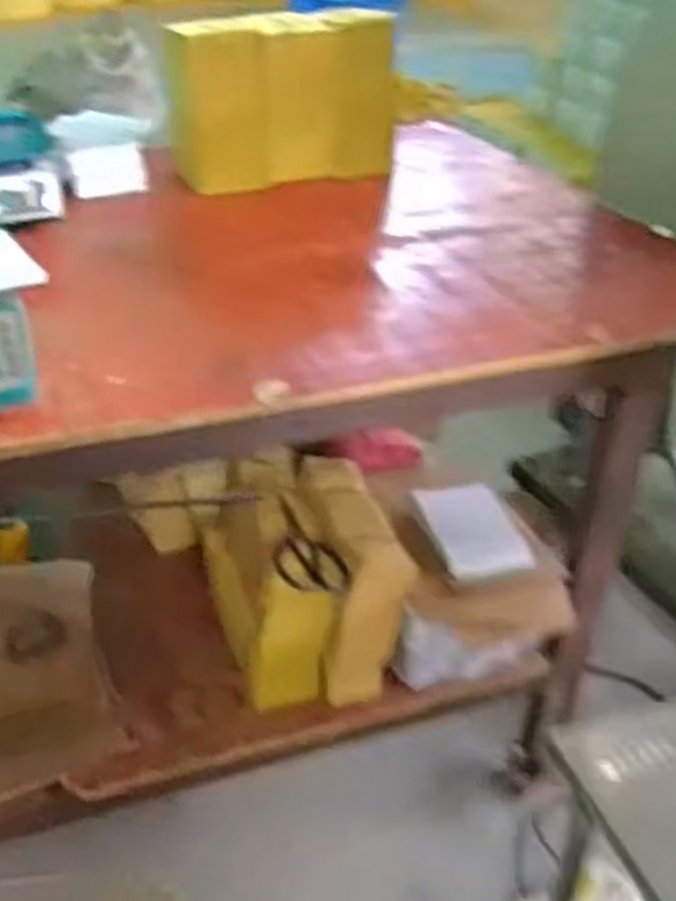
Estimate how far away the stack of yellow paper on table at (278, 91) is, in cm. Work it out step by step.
Opposite edges: (169, 101), (395, 101)
Real size: about 36.7 cm
Apparent size = 395 - 169 = 226 px
Focal length: about 930 px
Distance from the camera = focal length * real size / apparent size = 930 * 36.7 / 226 = 151.0 cm
